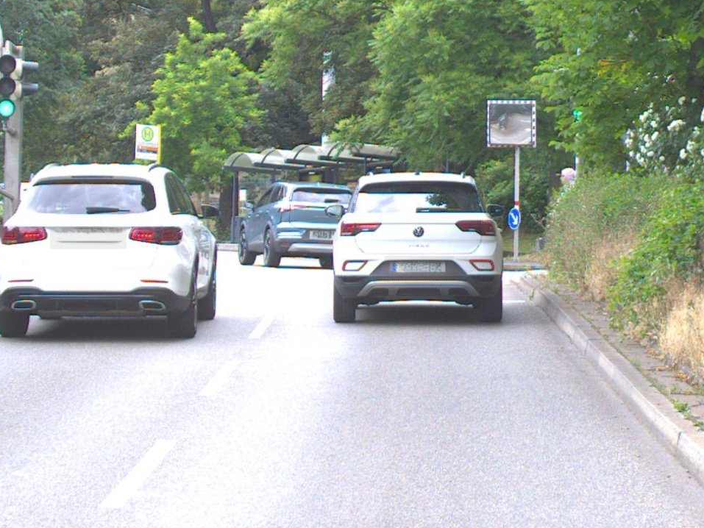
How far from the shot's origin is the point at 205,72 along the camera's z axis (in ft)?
256

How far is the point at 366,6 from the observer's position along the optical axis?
59967 millimetres

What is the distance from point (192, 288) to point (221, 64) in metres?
56.6

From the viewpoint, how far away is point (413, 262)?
25080 millimetres

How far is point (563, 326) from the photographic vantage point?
2580 centimetres

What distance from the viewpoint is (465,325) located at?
26.3 meters

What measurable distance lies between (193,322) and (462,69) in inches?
1328

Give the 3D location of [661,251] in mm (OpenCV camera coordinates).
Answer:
(2790, -109, 22662)

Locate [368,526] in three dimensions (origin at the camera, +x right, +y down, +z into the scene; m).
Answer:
(0.08, 1.18, 11.43)

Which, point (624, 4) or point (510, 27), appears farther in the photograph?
point (510, 27)

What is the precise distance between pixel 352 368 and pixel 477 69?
36142 millimetres

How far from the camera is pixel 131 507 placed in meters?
12.1

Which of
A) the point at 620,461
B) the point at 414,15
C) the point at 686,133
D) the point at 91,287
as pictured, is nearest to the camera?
the point at 620,461

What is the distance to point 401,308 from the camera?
26.0 meters

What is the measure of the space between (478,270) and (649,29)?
10.00m

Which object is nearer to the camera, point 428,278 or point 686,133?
point 428,278

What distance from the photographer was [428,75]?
5805cm

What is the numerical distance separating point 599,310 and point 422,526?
1479cm

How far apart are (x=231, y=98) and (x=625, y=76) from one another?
4445 cm

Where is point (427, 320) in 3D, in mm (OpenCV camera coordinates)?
(805, 597, 26797)

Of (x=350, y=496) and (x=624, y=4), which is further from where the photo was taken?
(x=624, y=4)

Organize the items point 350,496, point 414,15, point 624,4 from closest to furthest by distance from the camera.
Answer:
point 350,496, point 624,4, point 414,15

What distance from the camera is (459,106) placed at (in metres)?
54.6
